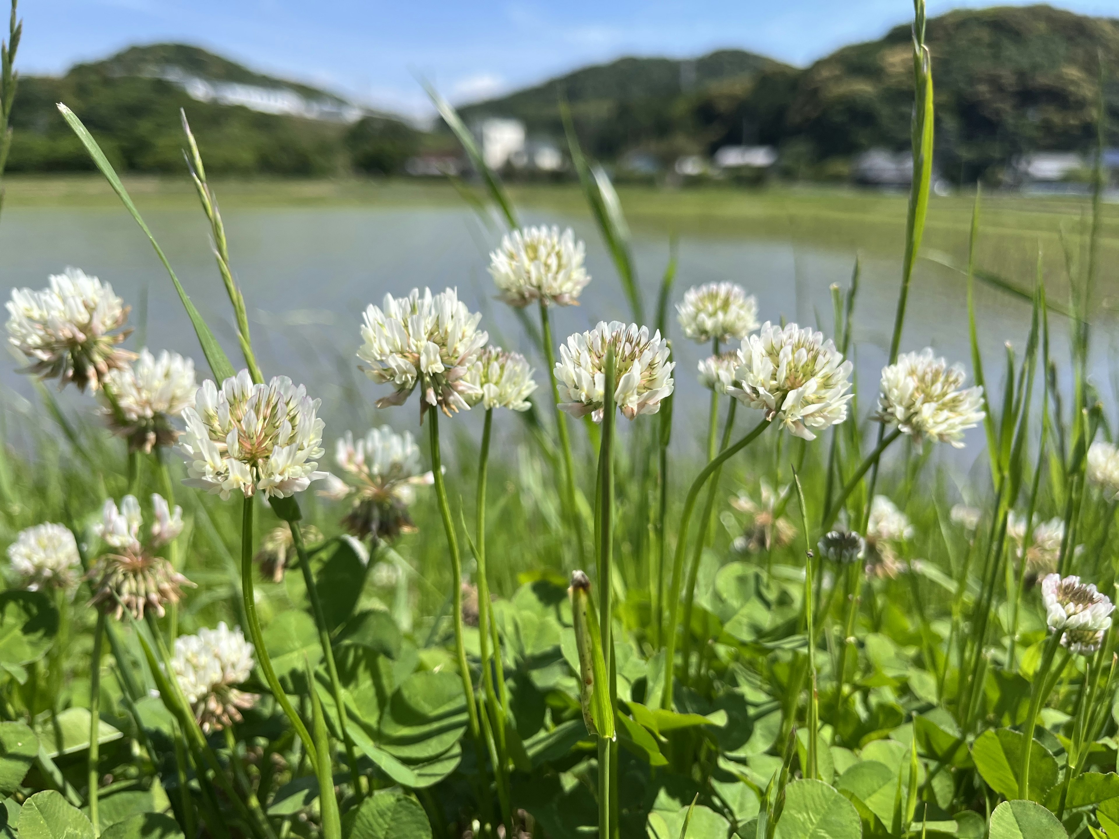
Q: Where along the depth axis is the grass blade seen at (119, 187), counting from the camera, in cm? Answer in JSON.
A: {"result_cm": 14.6}
Q: Does the white clover flower seen at (253, 437) appear deeper in the image than the wilted brown clover flower seen at (135, 560)? Answer in JSON.
A: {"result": false}
Q: From where the camera is, is the point at (355, 682) the more distant one compared to the point at (1074, 611)? Answer in JSON.
A: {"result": true}
Q: Does the point at (578, 355) or the point at (135, 590) sit farther from the camera? Answer in JSON.
A: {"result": "point at (135, 590)"}
Q: What's the straight distance from the wilted brown clover flower seen at (135, 560) over to the white clover flower seen at (253, 437), in cm? Answer in JSON.
A: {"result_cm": 5.9}
Q: So how far is the point at (578, 355) from the grass blade seen at (119, 187), in cm? Answer in JSON.
A: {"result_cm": 7.8}
